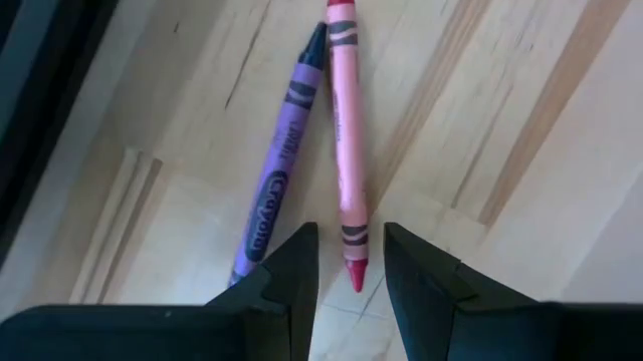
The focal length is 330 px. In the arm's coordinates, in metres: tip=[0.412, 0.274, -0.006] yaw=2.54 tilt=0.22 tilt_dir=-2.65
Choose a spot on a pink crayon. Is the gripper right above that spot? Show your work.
Pink crayon: pixel (346, 140)
Where the gripper would land: (353, 239)
Offset right in the picture ≈ -0.004 m
Offset up in the picture ≈ 0.032 m
Picture right, in the arm's axes = (cos(yaw), sin(yaw)) = (cos(2.54), sin(2.54)) = (-0.824, 0.566)
Picture up, in the arm's axes = (-sin(yaw), cos(yaw)) = (-0.566, -0.824)
Move = offset right · picture right + offset up · picture up = -0.004 · (-0.824, 0.566) + 0.032 · (-0.566, -0.824) = (-0.015, -0.029) m
New position = tip + move = (0.412, 0.274) + (-0.015, -0.029) = (0.397, 0.245) m
Distance to move = √((-0.015)² + (-0.029)²) = 0.033 m
Lined up (within 0.02 m)? 0.033 ≥ 0.02, so no
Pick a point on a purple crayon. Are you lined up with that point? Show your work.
Purple crayon: pixel (276, 171)
Where the gripper would land: (353, 239)
Offset right in the picture ≈ -0.025 m
Offset up in the picture ≈ 0.024 m
Picture right, in the arm's axes = (cos(yaw), sin(yaw)) = (cos(2.54), sin(2.54)) = (-0.824, 0.566)
Picture up, in the arm's axes = (-sin(yaw), cos(yaw)) = (-0.566, -0.824)
Move = offset right · picture right + offset up · picture up = -0.025 · (-0.824, 0.566) + 0.024 · (-0.566, -0.824) = (0.007, -0.034) m
New position = tip + move = (0.412, 0.274) + (0.007, -0.034) = (0.419, 0.240) m
Distance to move = √(0.007² + (-0.034)²) = 0.035 m
Lined up (within 0.02 m)? 0.035 ≥ 0.02, so no
